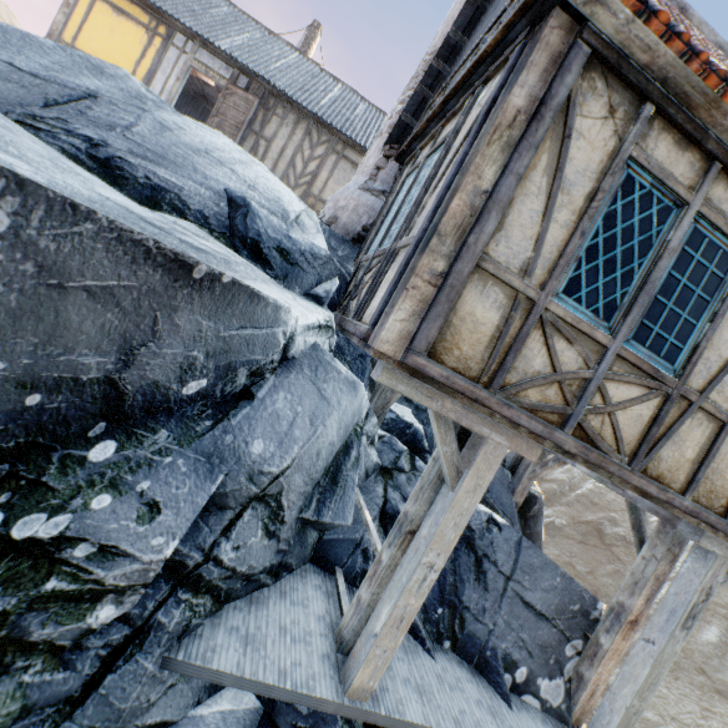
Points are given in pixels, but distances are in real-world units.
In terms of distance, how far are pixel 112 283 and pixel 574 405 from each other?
371cm

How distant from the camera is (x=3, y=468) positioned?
8.58 ft

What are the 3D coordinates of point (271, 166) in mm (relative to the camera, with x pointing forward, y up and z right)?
(13767, 6929, -3242)

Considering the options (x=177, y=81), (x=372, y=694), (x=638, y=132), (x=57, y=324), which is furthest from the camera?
(x=177, y=81)

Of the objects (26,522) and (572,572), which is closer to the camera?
(26,522)

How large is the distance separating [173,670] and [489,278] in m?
4.18

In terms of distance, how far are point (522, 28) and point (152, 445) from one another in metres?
4.60

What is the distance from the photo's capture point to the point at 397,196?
232 inches

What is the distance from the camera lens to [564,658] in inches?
213

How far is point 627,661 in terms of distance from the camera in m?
4.84

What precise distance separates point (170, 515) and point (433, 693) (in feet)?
11.9

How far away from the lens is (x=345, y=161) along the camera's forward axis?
14.2 m

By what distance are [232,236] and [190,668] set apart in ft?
13.3

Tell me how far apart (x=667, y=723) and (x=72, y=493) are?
2191 centimetres

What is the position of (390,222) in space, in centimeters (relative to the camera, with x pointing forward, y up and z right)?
(509, 183, 35)

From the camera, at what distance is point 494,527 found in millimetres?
6080

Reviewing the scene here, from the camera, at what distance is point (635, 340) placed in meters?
3.63

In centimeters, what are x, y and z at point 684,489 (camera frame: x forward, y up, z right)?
(404, -126, 325)

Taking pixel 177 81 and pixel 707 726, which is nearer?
pixel 177 81

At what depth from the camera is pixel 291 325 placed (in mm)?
3913

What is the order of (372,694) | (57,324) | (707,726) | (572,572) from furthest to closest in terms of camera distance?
1. (572,572)
2. (707,726)
3. (372,694)
4. (57,324)

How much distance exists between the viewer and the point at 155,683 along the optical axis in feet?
11.2

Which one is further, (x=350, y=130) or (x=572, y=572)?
(x=572, y=572)
